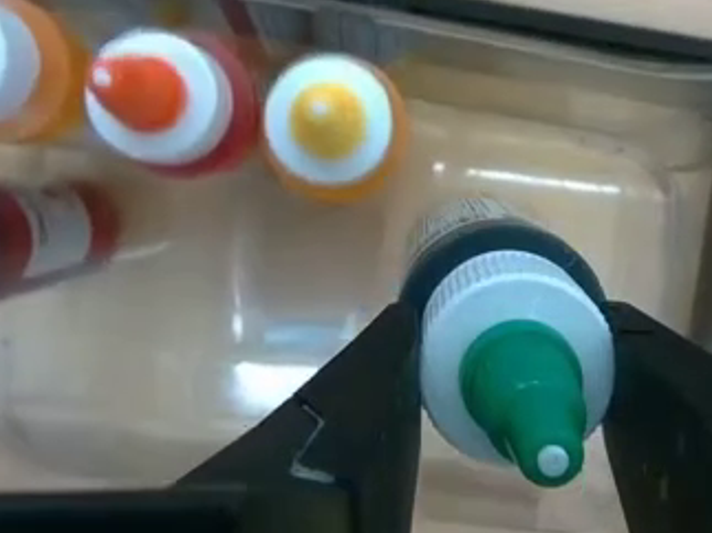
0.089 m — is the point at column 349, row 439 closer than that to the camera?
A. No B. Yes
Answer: B.
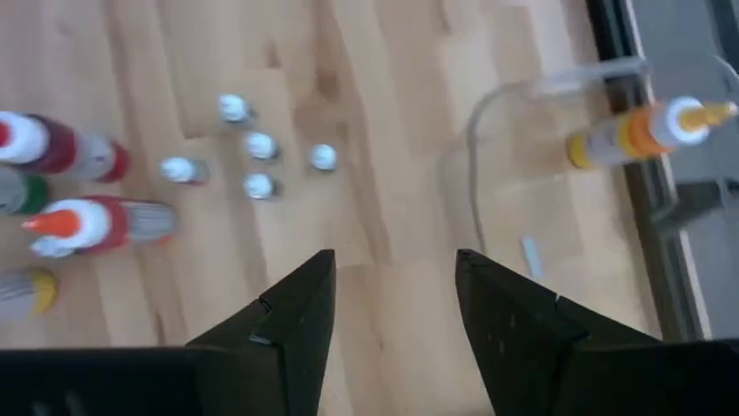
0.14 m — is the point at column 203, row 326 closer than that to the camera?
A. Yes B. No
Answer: B.
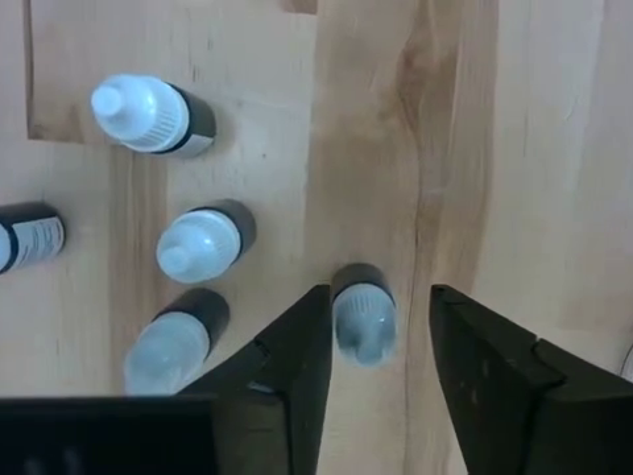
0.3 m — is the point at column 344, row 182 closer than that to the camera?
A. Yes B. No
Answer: A.
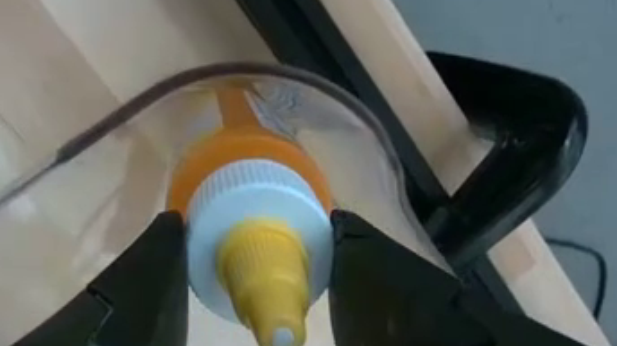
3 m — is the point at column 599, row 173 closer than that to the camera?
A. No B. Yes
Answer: B.
